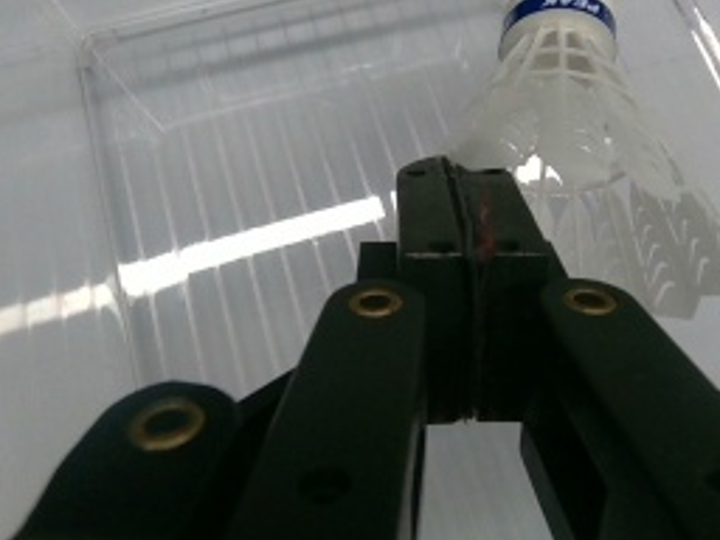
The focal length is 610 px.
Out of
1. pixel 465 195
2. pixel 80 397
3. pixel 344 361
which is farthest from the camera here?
pixel 80 397

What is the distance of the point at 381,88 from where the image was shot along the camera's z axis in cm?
20.7

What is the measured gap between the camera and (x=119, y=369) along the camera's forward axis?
18.4 centimetres

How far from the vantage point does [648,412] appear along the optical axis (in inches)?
2.32

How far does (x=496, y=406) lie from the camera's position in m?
0.089

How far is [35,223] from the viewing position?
19.8 centimetres

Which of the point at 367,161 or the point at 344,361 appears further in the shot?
the point at 367,161

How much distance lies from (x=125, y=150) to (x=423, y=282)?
0.150m

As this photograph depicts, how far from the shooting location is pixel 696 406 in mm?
59

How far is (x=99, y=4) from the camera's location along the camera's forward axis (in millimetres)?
220

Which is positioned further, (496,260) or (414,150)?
(414,150)

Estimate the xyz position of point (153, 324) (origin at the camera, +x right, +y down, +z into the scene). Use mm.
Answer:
(-61, 16, 188)

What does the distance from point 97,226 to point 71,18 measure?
8.0 centimetres

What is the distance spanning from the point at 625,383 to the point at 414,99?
15.9cm

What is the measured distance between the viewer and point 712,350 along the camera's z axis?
0.178m

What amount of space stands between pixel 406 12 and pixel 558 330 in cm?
17.4

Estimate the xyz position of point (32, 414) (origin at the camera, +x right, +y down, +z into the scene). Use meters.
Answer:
(-0.092, 0.041, 0.182)

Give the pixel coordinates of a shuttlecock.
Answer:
(572, 122)
